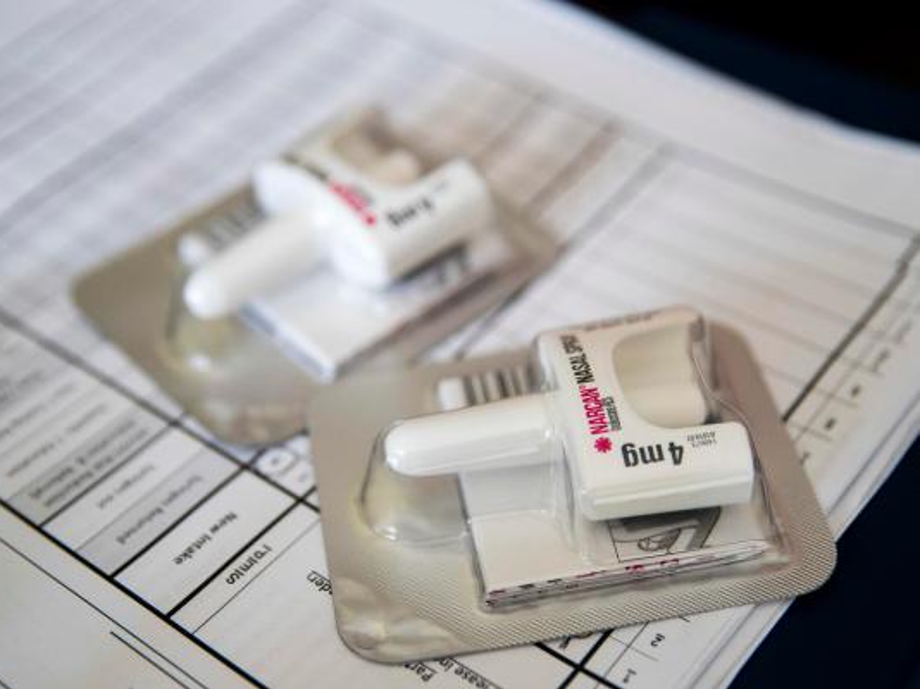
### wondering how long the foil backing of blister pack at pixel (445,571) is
About 8.5 centimeters, I think.

